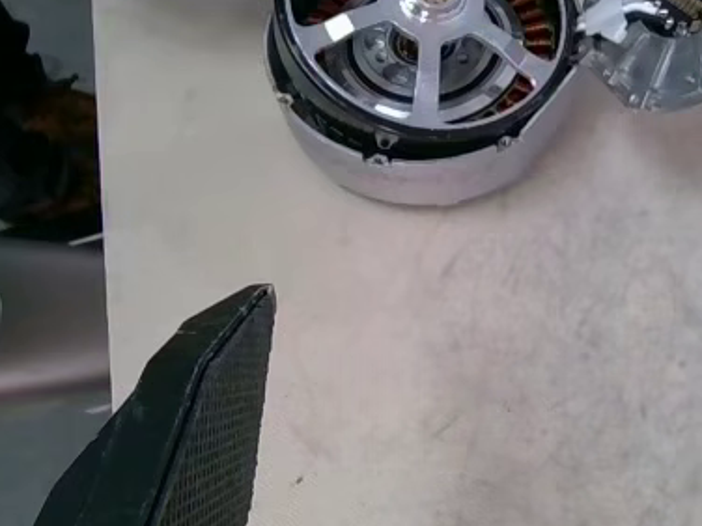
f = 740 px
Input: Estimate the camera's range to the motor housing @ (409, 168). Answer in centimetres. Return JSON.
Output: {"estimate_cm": 19.6}
